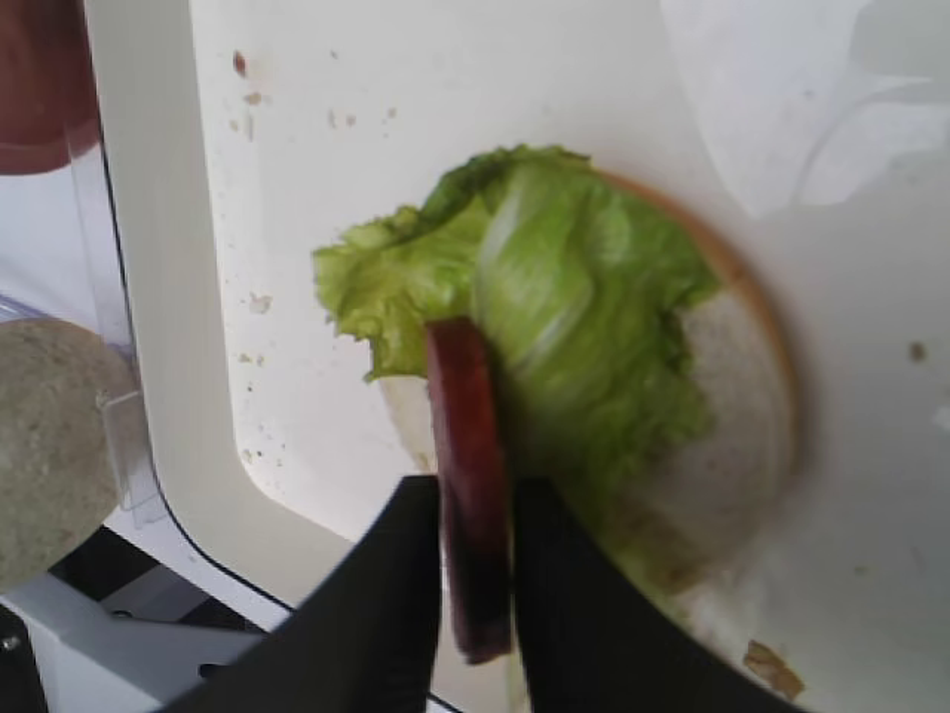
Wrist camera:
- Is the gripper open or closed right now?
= The gripper looks closed around a thin, reddish-brown piece.
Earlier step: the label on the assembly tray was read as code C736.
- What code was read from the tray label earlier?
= C736
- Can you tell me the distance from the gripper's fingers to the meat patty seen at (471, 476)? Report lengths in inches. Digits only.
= 0.8
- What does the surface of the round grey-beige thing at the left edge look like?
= Speckled and mottled
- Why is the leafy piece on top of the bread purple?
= The leafy piece on the bread is actually green, not purple.
